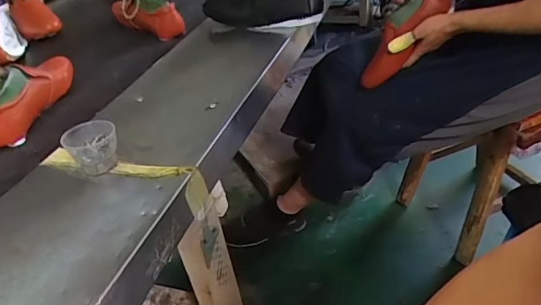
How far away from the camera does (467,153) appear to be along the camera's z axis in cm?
140.6

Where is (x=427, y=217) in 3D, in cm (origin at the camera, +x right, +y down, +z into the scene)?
(52.3, 21.7, 144.7)

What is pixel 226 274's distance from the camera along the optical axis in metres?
0.960

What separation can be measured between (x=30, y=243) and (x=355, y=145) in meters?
0.705

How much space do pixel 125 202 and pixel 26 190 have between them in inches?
5.68

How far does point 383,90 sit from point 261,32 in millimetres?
301

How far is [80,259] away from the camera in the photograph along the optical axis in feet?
1.500

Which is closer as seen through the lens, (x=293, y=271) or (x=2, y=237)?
(x=2, y=237)

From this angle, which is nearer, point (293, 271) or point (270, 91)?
point (270, 91)

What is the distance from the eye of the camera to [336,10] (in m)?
2.509

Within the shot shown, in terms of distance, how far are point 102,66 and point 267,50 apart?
332mm

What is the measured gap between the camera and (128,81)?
93.2 cm

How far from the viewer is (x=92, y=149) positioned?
0.562 m

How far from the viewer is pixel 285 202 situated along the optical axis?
48.79 inches

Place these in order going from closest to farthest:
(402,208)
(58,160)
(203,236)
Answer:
(58,160), (203,236), (402,208)

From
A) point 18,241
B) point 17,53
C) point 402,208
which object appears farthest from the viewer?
point 402,208

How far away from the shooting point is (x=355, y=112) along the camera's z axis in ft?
3.180

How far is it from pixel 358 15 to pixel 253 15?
1874 millimetres

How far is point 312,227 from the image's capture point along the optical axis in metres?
1.381

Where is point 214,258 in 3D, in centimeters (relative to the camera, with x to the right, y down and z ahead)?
(-11.4, 21.9, 90.8)

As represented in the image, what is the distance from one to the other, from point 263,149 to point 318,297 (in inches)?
22.64

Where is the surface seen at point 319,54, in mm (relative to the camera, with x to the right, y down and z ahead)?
(257, -515, 2309)

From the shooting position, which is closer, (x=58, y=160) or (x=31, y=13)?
(x=58, y=160)
